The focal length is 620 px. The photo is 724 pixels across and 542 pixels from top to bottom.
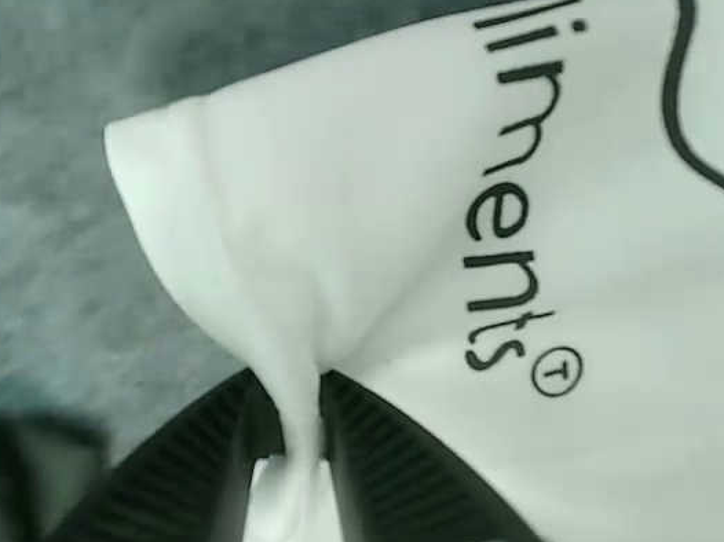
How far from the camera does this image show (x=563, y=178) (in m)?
0.12

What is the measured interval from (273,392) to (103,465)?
0.06 metres

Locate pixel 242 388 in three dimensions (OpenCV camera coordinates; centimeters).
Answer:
(-2.3, 2.2, 11.7)

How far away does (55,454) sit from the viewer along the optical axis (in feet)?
0.47

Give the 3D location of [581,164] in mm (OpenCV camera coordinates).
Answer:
(42, -21, 123)

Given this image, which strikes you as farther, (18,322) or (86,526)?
(18,322)

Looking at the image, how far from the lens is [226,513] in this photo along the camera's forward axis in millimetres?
92

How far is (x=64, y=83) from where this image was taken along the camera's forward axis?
4.86 inches

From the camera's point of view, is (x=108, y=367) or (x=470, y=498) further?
(x=108, y=367)

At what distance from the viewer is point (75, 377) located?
147 millimetres

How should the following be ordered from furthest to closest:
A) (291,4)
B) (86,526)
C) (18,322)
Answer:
(18,322) → (291,4) → (86,526)

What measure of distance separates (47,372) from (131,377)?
2.0 centimetres

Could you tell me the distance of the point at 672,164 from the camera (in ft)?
0.41

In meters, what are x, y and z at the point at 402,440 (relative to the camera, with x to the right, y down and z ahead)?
(0.007, 0.028, 0.103)

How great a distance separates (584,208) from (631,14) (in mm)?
36

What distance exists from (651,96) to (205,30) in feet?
0.28

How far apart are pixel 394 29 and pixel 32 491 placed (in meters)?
0.13

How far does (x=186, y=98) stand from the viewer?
0.12 m

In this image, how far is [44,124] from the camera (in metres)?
0.13

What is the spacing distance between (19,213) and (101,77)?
0.117 ft

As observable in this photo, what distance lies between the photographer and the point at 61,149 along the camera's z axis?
0.420ft

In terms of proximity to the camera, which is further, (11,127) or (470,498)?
(11,127)

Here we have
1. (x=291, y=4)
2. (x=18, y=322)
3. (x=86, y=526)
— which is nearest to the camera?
(x=86, y=526)
